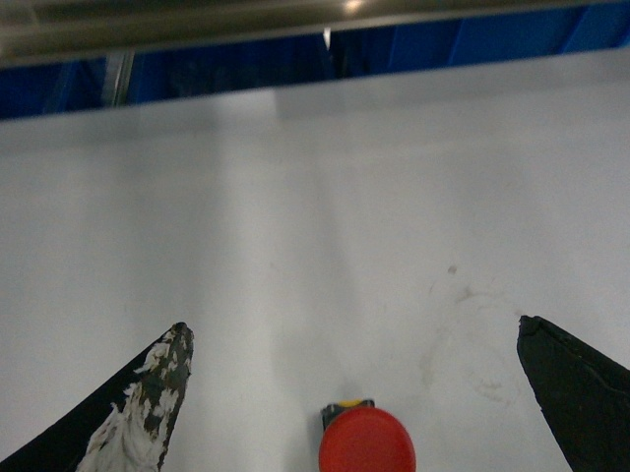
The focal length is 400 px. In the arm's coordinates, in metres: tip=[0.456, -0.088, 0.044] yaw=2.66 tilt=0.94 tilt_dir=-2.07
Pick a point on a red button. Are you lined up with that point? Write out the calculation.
Red button: pixel (366, 443)
Where the gripper would land if lowered straight down: (339, 379)
Error right in the image ≈ 0.006 m
Error up in the image ≈ -0.029 m
Image right, in the arm's axes = (cos(yaw), sin(yaw)) = (cos(2.66), sin(2.66)) = (-0.886, 0.463)
Image up, in the arm's axes = (-sin(yaw), cos(yaw)) = (-0.463, -0.886)
Move = error right × image right + error up × image up = 0.006 × (-0.886, 0.463) + (-0.029) × (-0.463, -0.886) = (0.008, 0.028) m
Goal = tip + move = (0.456, -0.088) + (0.008, 0.028) = (0.464, -0.060) m
Distance to move = √(0.008² + 0.028²) = 0.029 m
Lined up (within 0.02 m)? 0.029 ≥ 0.02, so no
